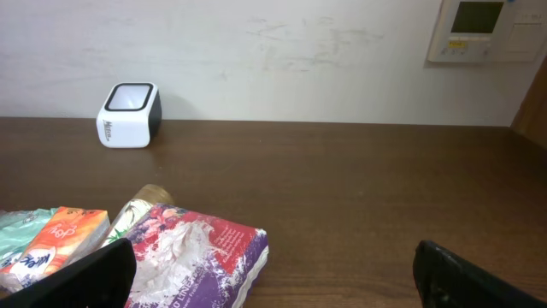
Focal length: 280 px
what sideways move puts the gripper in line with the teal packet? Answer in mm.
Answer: 254 to the left
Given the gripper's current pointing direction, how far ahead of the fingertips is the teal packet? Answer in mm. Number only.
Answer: 152
